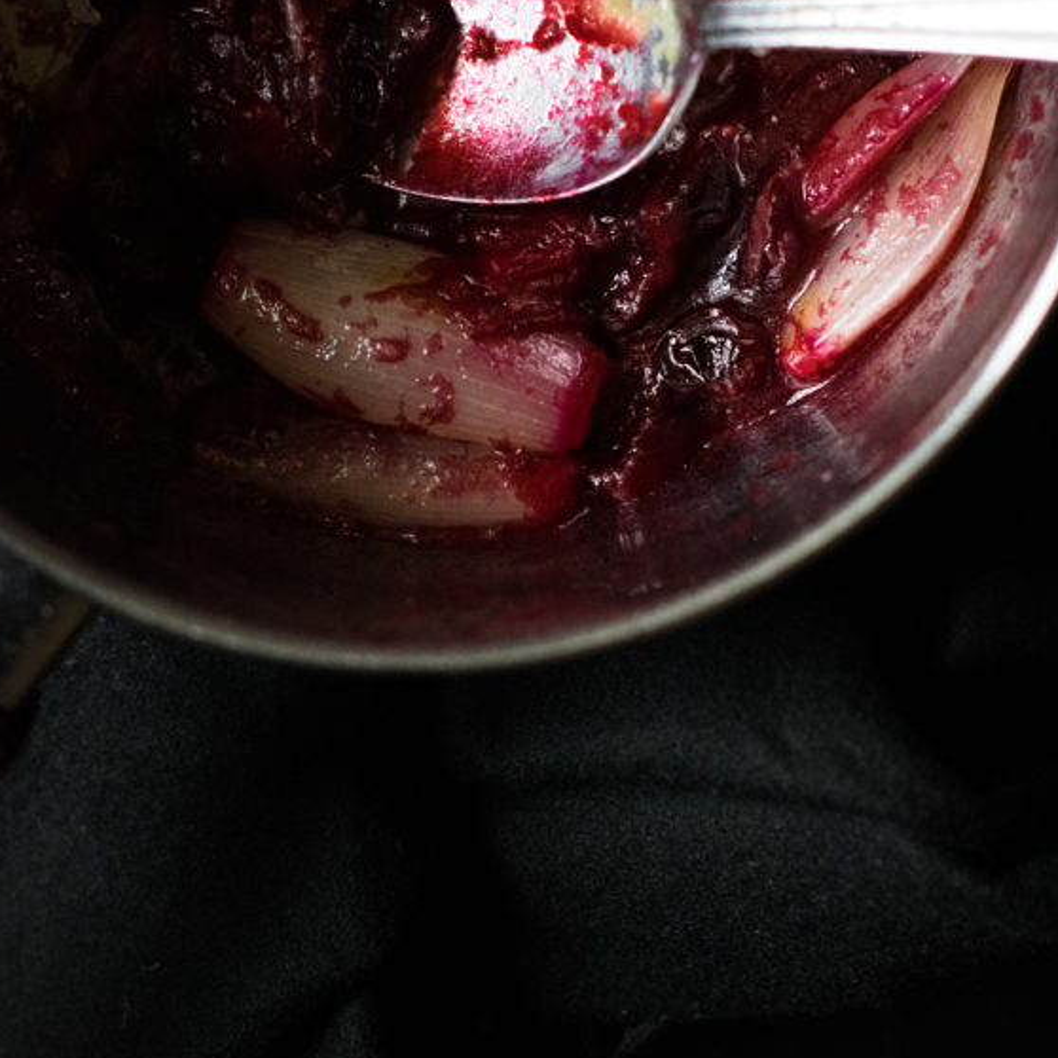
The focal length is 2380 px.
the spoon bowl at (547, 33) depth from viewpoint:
30.0 cm.
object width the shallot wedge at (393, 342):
2.3 cm.
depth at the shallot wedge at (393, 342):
30.0 cm.
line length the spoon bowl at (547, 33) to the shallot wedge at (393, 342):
4.3 cm.
